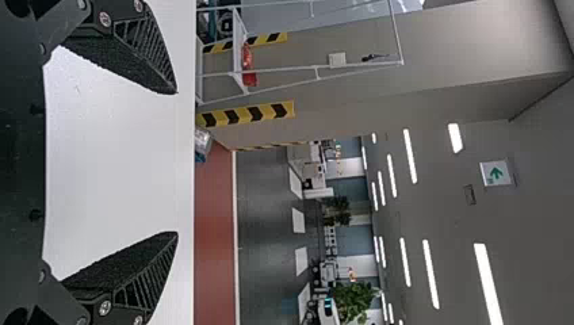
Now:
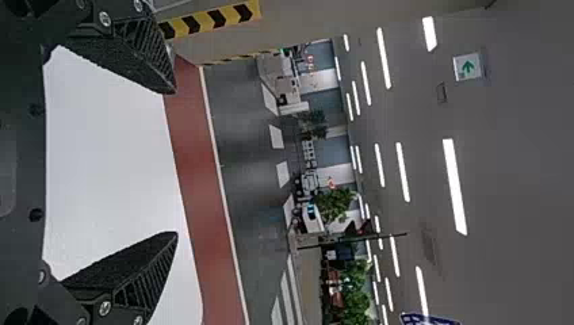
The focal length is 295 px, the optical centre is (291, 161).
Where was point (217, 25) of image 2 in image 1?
[254, 118]
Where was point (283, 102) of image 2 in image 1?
[308, 186]
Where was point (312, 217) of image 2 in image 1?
[328, 313]
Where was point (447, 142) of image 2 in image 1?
[479, 247]
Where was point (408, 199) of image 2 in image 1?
[437, 306]
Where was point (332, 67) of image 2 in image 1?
[358, 155]
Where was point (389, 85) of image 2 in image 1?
[415, 180]
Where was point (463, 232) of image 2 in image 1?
out of view
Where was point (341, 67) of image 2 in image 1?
[368, 156]
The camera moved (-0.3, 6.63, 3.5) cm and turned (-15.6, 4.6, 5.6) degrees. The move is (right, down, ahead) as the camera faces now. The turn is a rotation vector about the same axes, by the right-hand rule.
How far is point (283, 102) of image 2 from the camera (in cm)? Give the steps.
In image 1: (308, 186)
Lens distortion: small
Corrected for the turn = (308, 186) rotated by (15.6, -4.6, -5.6) degrees = (283, 104)
Disparity in y = 104 - 102 = 2 px, too small to triangulate
Depth ≈ 903.8 cm
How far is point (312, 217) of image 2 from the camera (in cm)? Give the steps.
In image 1: (328, 313)
Lens distortion: small
Corrected for the turn = (328, 313) rotated by (15.6, -4.6, -5.6) degrees = (311, 219)
Disparity in y = 219 - 217 = 2 px, too small to triangulate
Depth ≈ 719.7 cm
